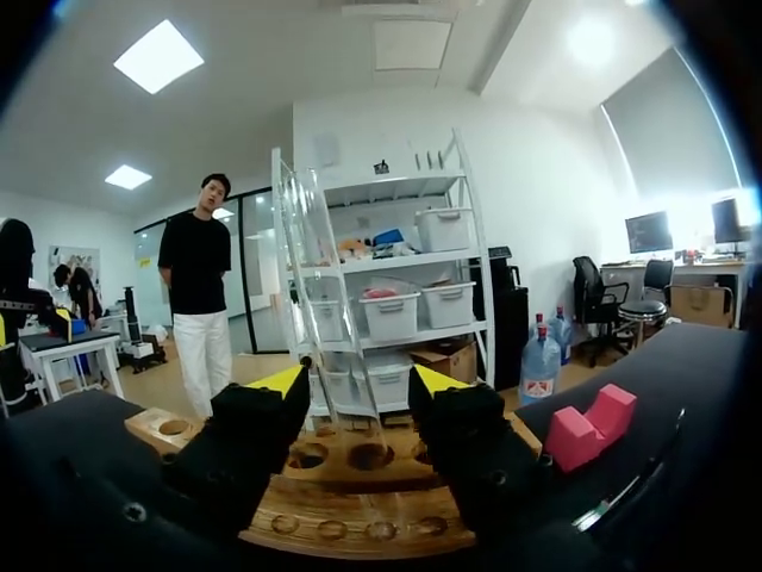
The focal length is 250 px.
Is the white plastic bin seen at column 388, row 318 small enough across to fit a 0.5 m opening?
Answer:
Yes.
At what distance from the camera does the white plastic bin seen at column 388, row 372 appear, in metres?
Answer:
1.316 m.
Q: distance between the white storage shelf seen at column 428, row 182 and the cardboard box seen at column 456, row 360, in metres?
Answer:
1.077 m.
